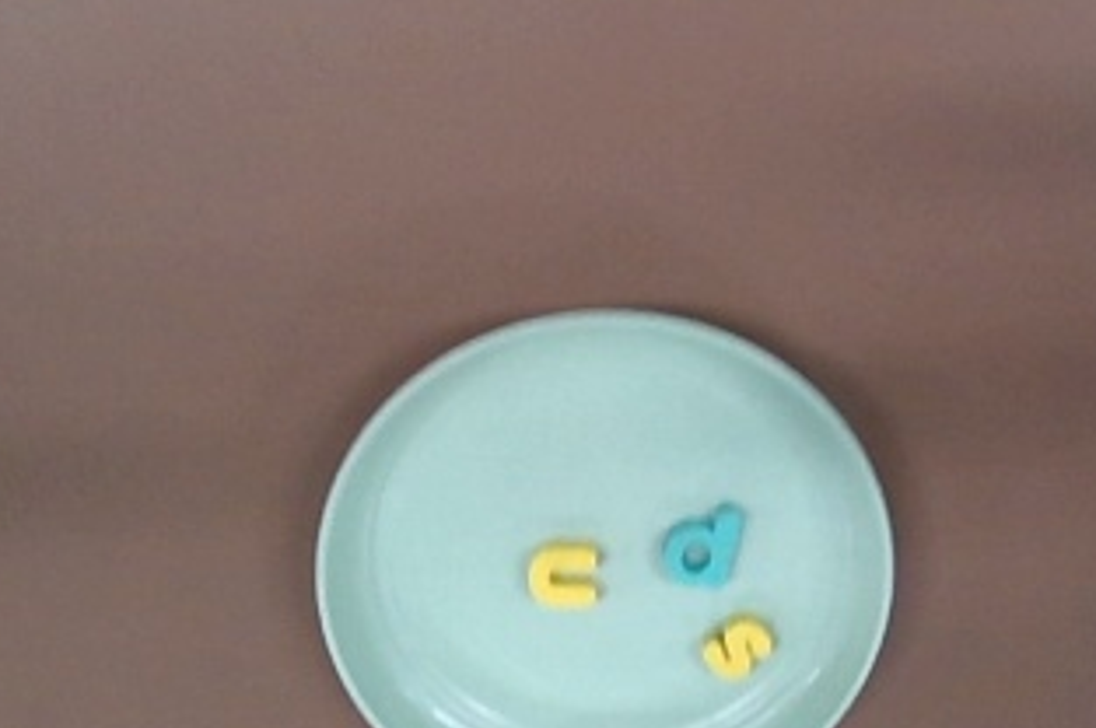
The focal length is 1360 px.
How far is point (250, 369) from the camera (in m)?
0.464
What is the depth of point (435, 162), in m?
0.448
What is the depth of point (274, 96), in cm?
43.8
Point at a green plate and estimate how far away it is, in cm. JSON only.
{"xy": [607, 533], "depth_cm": 48.4}
